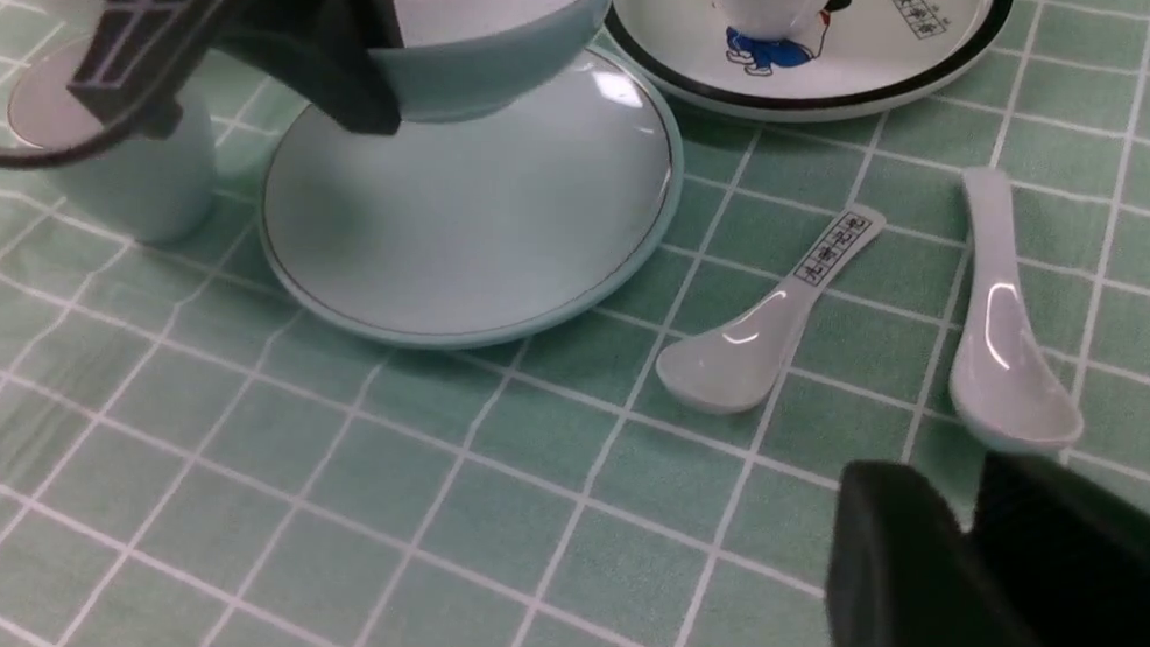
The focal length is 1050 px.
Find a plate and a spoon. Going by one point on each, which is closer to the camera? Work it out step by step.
Plate: pixel (461, 230), depth ≈ 44.5 cm
Spoon: pixel (1016, 405), depth ≈ 36.2 cm
Comparison: 36.2 < 44.5
Answer: spoon
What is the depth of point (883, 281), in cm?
41.3
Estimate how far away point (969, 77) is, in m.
0.475
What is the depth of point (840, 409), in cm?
38.1
